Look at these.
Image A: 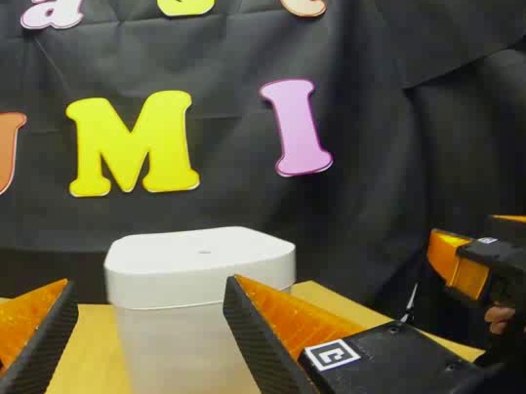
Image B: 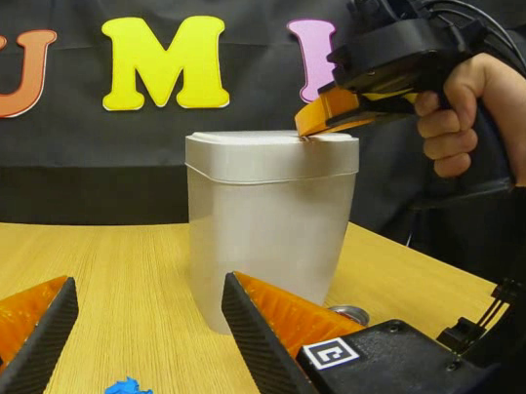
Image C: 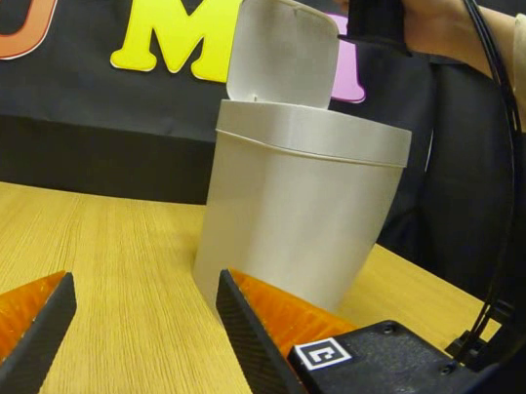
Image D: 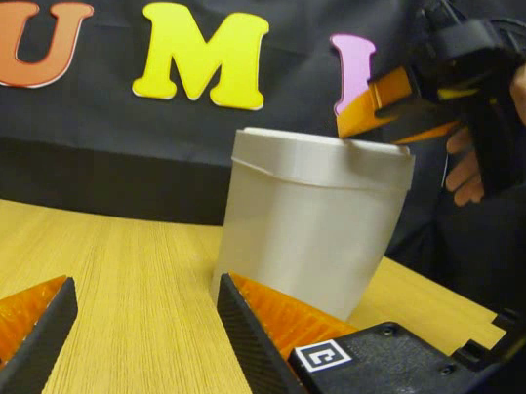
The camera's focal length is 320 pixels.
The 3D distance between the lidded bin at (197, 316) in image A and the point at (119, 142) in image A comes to 58.4 cm.
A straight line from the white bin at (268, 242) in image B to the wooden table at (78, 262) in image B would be 37.7 cm long.
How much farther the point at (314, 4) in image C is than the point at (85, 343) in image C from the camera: 49.2 cm.
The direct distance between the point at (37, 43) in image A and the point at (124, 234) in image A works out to 67.1 cm.
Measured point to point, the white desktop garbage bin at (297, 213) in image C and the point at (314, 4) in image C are 77.1 cm apart.
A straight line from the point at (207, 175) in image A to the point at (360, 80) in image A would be 54.3 cm long.
